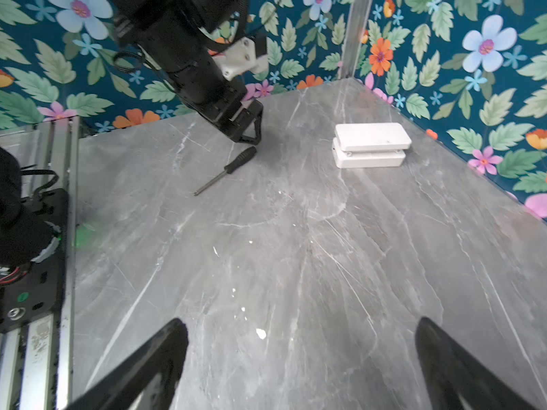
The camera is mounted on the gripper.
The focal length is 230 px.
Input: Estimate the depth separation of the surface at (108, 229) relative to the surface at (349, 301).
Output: Around 7.9 centimetres deeper.
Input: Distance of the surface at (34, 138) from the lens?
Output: Estimated at 50.3 centimetres.
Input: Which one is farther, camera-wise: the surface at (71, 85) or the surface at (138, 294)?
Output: My answer is the surface at (71, 85).
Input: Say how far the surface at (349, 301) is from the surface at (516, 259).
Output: Around 28.3 centimetres.
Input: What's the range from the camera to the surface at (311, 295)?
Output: I'd say 31.0 centimetres.
